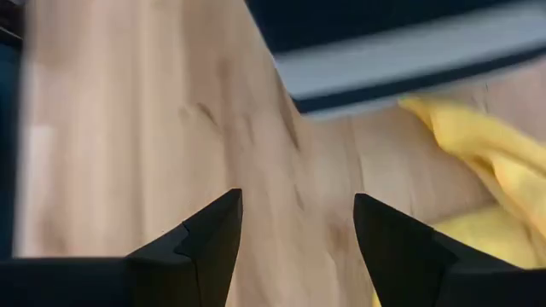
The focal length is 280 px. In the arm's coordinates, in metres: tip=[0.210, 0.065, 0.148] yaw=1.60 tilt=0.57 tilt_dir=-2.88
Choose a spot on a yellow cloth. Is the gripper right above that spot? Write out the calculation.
Yellow cloth: pixel (505, 157)
Going straight down, the gripper lands at: (308, 205)
Error right in the image ≈ 0.169 m
Error up in the image ≈ 0.040 m
Image right, in the arm's axes = (cos(yaw), sin(yaw)) = (cos(1.60), sin(1.60)) = (-0.029, 1.000)
Image up, in the arm's axes = (-sin(yaw), cos(yaw)) = (-1.000, -0.029)
Move = error right × image right + error up × image up = 0.169 × (-0.029, 1.000) + 0.040 × (-1.000, -0.029) = (-0.045, 0.168) m
Target = tip + move = (0.210, 0.065) + (-0.045, 0.168) = (0.165, 0.233) m
Distance to move = √((-0.045)² + 0.168²) = 0.174 m
Lined up (within 0.02 m)? 0.174 ≥ 0.02, so no
